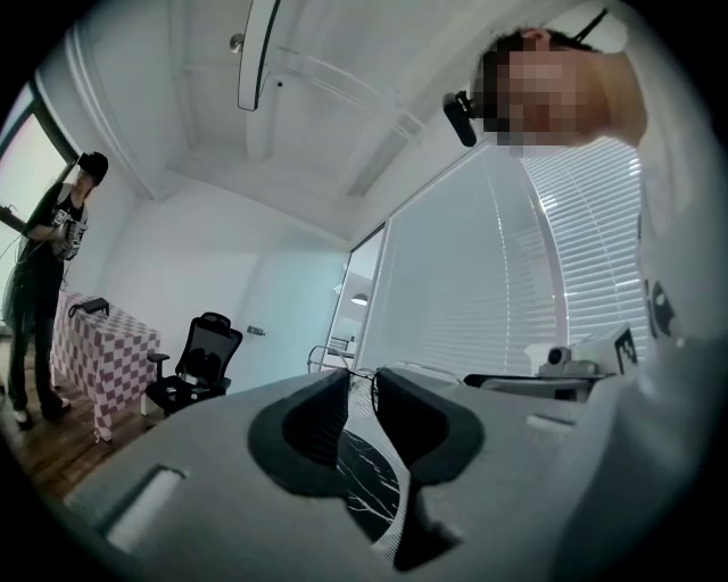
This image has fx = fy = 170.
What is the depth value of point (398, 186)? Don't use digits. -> One hundred forty-four centimetres.
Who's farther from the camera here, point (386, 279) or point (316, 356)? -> Point (316, 356).
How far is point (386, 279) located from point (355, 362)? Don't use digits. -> Sixty-two centimetres.
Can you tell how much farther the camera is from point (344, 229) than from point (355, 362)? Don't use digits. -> One hundred seven centimetres.
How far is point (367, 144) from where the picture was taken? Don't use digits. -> One hundred sixty-one centimetres.
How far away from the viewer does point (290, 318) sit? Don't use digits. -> One hundred seventy-six centimetres.
